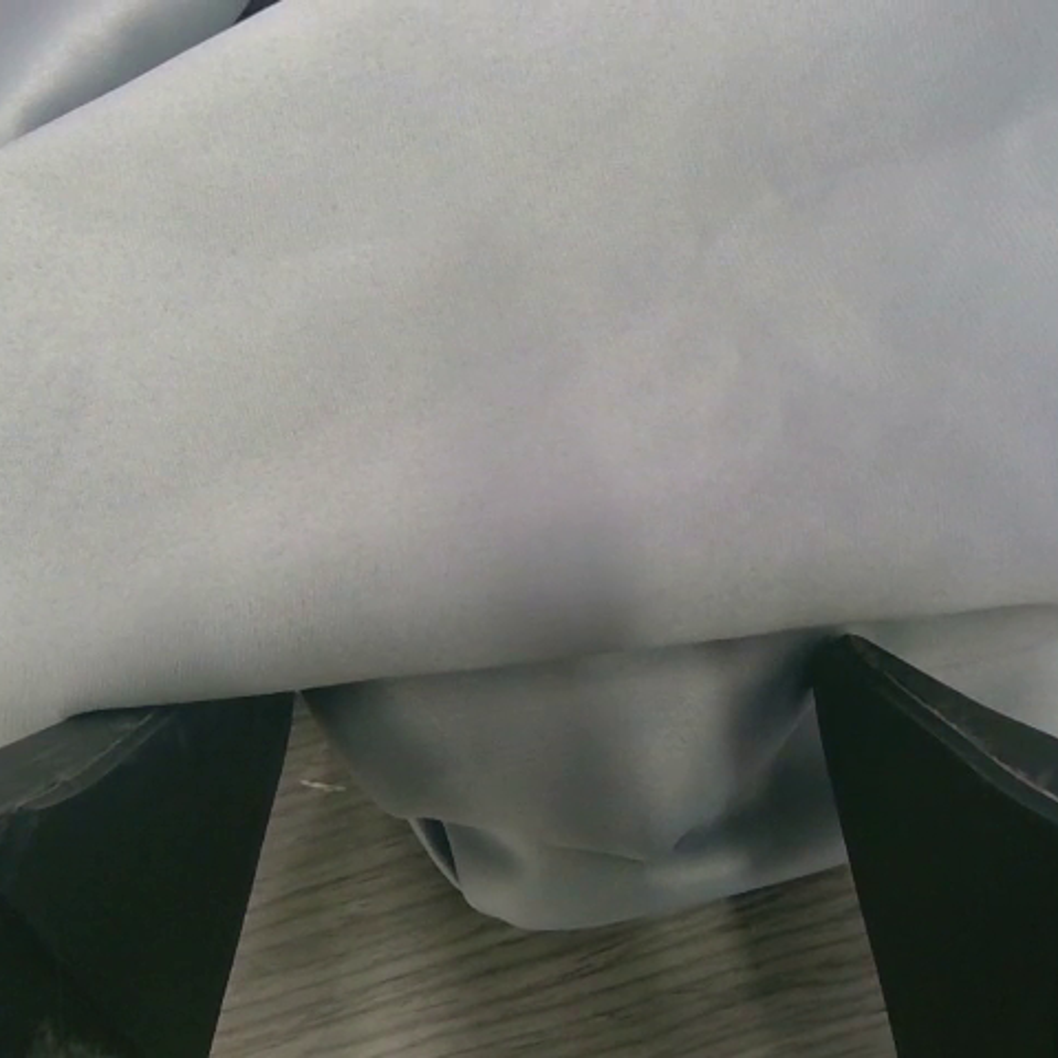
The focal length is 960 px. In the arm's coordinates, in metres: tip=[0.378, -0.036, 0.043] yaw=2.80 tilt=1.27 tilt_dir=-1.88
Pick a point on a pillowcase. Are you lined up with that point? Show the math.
Pillowcase: at (596, 375)
Spot straight below the gripper: (548, 656)
Offset right in the picture ≈ 0.010 m
Offset up in the picture ≈ 0.019 m
Picture right, in the arm's axes = (cos(yaw), sin(yaw)) = (cos(2.80), sin(2.80)) = (-0.942, 0.335)
Picture up, in the arm's axes = (-sin(yaw), cos(yaw)) = (-0.335, -0.942)
Move = offset right × picture right + offset up × picture up = 0.010 × (-0.942, 0.335) + 0.019 × (-0.335, -0.942) = (-0.016, -0.015) m
Target = tip + move = (0.378, -0.036) + (-0.016, -0.015) = (0.362, -0.051) m
Length of the move = √((-0.016)² + (-0.015)²) = 0.022 m
Lined up (within 0.02 m)? 0.022 ≥ 0.02, so no
